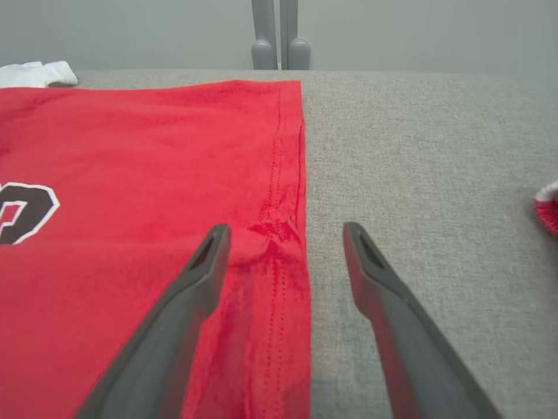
What's the depth to the point at (271, 102)? Answer in a sentence. Answer: From the lens, the point at (271, 102) is about 22.7 cm away.
what's the real distance the point at (388, 332) to the point at (278, 345)
Answer in a sentence. Answer: The direct distance between the point at (388, 332) and the point at (278, 345) works out to 6.8 cm.
Taking depth into account, what's the distance between the point at (242, 19) and the point at (307, 281)? Reply in plain English. Answer: Straight-line distance, the point at (242, 19) to the point at (307, 281): 52.3 cm.
Between the point at (323, 197) and the point at (168, 66), what's the distance? Answer in a sentence. Answer: The actual distance between the point at (323, 197) and the point at (168, 66) is close to 56.1 cm.
depth check: the point at (242, 19) vs the point at (278, 345), which is farther
Answer in a sentence. Answer: Seen from the camera, of the point at (242, 19) and the point at (278, 345) the further one is the point at (242, 19).
What's the range from the camera to the point at (307, 281)? Answer in a sentence. Answer: Looking through the camera, the point at (307, 281) is about 14.3 cm away.
